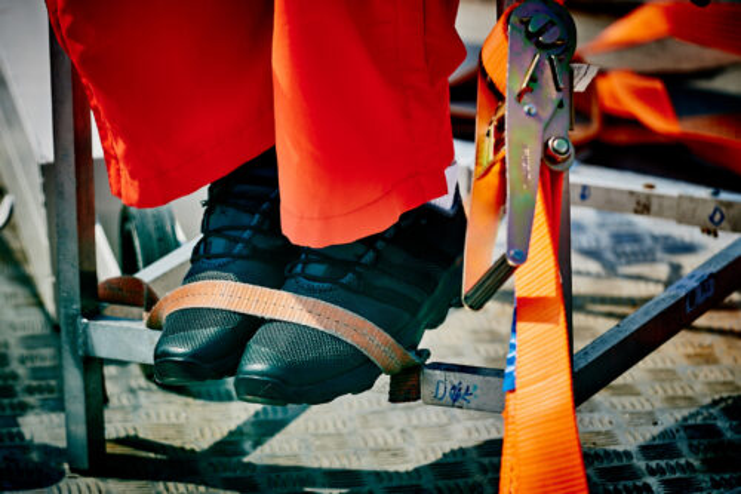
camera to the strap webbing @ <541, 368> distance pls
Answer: 86.2 cm
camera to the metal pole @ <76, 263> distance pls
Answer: 114.3 cm
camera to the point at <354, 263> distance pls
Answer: 99.2 cm
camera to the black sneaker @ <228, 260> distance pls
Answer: 101.5 cm
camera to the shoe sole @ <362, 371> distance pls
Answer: 97.4 cm
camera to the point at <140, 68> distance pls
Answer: 93.9 cm
